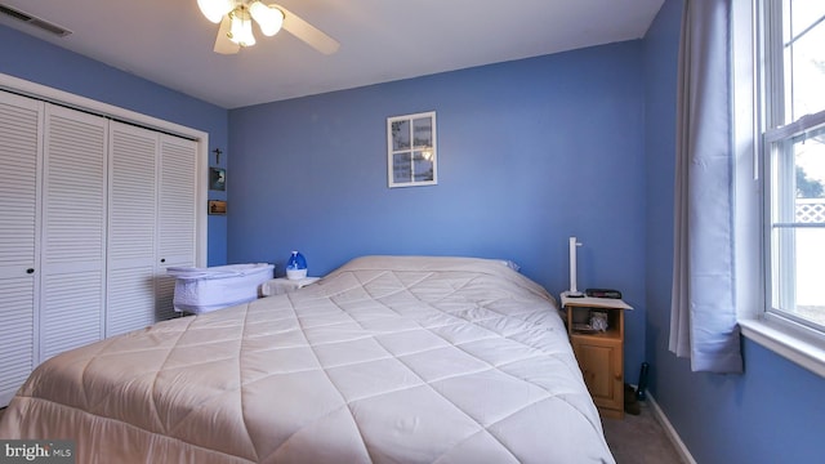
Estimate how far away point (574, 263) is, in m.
2.193
